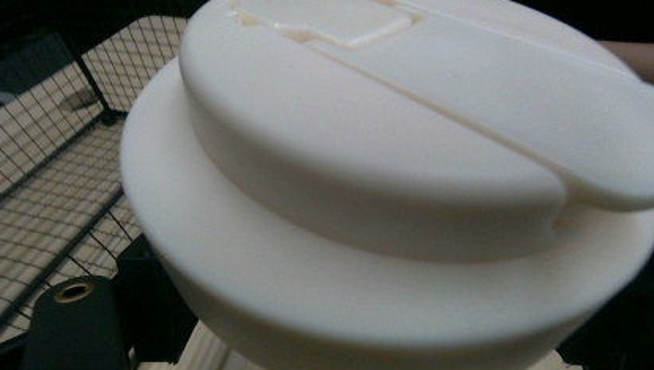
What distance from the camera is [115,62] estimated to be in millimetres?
483

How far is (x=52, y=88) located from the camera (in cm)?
43.8

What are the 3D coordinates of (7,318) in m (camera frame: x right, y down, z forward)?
(-0.124, 0.052, 0.132)

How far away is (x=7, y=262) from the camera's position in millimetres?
264

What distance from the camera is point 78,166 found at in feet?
1.103

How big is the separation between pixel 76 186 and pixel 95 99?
157 mm

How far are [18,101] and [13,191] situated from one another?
177 millimetres

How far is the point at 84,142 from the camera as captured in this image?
1.183 feet

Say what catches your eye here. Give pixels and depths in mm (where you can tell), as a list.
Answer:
- basket (54, 153): 345 mm
- lid (385, 177)

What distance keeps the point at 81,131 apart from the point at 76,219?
5.06 inches

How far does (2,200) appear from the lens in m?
0.307

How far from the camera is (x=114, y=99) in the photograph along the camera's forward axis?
0.418m

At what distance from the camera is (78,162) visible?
1.114 feet

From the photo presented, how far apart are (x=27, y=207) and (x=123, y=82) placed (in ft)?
0.685

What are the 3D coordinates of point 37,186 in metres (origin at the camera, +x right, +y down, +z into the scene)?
(-0.274, 0.001, 0.319)
